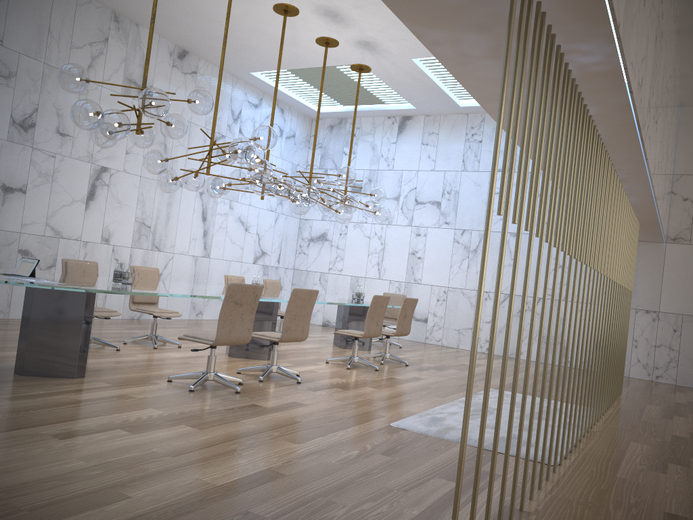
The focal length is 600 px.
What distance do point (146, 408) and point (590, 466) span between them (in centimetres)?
331

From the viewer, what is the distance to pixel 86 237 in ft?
31.6

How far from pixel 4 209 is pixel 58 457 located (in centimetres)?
639

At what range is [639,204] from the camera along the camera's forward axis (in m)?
7.40

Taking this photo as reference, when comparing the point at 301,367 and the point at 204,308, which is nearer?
the point at 301,367

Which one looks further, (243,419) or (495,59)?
(243,419)

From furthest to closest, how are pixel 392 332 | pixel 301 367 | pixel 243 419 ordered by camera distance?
pixel 392 332
pixel 301 367
pixel 243 419

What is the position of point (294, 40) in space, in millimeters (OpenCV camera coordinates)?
(-862, -3658, 9997)

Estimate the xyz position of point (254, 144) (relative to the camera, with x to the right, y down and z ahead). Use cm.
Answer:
(-104, -131, 681)

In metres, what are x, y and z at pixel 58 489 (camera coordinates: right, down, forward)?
(-1.35, 1.07, 2.82)

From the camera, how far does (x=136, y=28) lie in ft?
33.1

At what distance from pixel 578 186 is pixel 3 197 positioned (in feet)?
25.5

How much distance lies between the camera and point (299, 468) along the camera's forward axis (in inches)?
139

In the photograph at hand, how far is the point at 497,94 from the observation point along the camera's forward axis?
405 centimetres

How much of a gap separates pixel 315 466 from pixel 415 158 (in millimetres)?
10553

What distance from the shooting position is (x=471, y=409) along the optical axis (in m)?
5.88

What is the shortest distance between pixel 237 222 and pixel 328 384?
276 inches

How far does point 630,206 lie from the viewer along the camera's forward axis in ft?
23.3

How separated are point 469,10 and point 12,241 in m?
7.87

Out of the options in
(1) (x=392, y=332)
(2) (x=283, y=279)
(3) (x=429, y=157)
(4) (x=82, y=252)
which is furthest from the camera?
(2) (x=283, y=279)

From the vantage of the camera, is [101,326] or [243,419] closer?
[243,419]

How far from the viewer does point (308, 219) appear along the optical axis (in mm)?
14670

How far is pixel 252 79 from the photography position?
1234 centimetres
